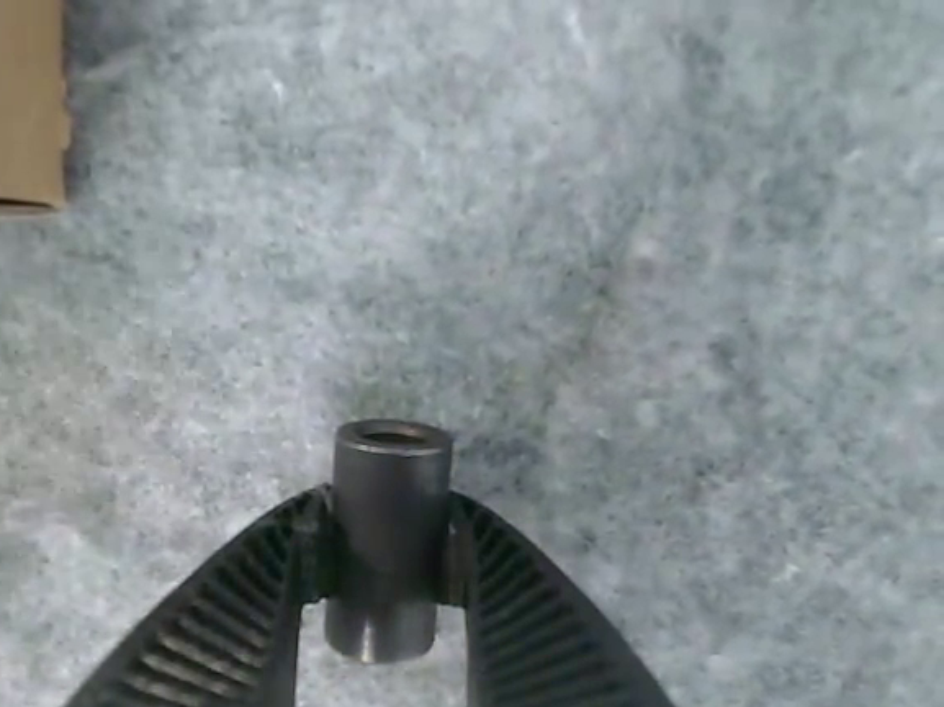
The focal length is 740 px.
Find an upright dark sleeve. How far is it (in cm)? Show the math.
Pixel: (386, 473)
Edge pixels: (385, 662), (394, 419)
Size in pixels = sqrt((394 - 385)^2 + (662 - 419)^2) = 243 px
Physical size: about 3.9 cm
Depth = focal length * physical size / size in pixels = 740 * 3.9 / 243 = 11.9 cm
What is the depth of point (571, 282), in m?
0.12
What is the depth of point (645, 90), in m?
0.12
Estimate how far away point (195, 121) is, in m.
0.12
